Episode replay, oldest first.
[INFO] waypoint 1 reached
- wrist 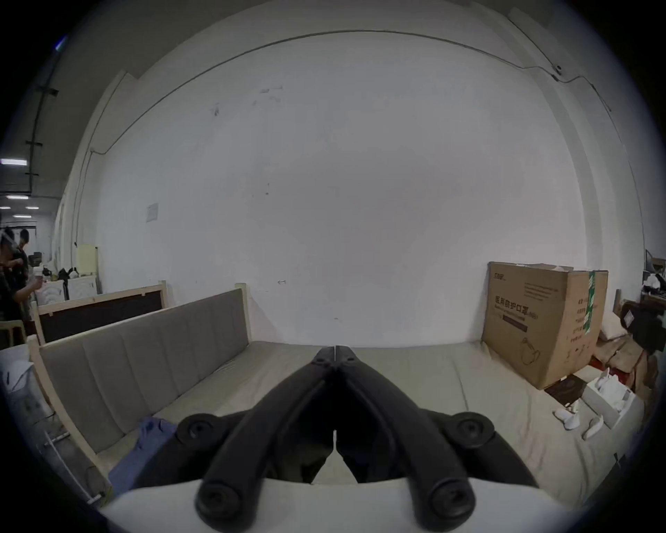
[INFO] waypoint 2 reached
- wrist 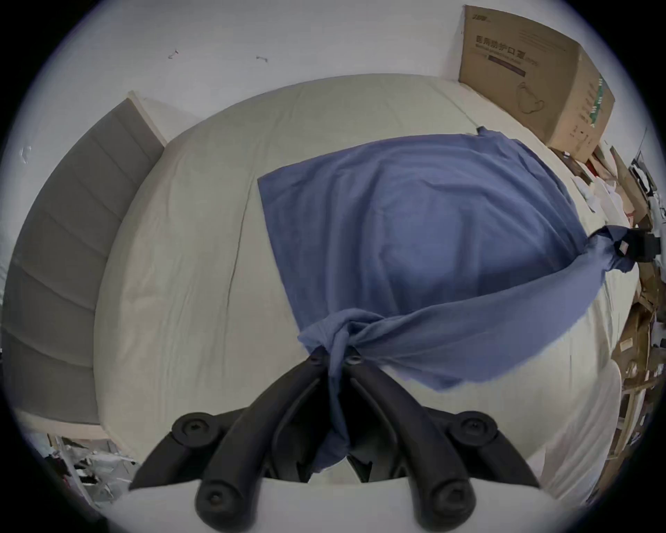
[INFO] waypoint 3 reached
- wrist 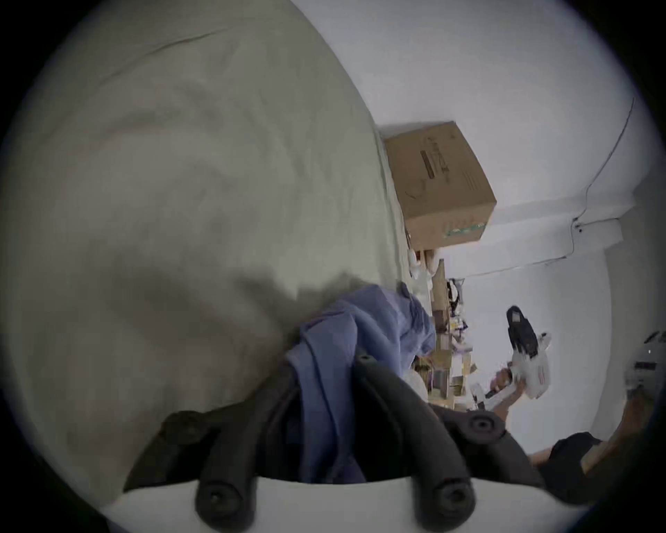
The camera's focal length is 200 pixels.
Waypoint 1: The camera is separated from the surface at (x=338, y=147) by 1031 mm.
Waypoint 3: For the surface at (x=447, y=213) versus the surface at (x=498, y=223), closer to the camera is the surface at (x=447, y=213).
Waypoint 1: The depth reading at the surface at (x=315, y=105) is 1028 mm.
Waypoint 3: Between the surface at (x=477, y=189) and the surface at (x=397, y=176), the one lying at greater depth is the surface at (x=397, y=176).
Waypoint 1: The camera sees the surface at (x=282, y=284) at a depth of 1135 mm.
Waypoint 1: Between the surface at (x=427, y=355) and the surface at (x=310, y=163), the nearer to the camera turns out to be the surface at (x=427, y=355).
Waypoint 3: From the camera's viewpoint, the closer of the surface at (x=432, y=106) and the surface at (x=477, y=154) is the surface at (x=432, y=106).
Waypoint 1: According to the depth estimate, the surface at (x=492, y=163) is 884 mm from the camera.
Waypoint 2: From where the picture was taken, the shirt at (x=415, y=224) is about 222 mm away.
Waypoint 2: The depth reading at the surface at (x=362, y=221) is 234 mm.
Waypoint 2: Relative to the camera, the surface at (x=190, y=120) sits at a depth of 578 mm.
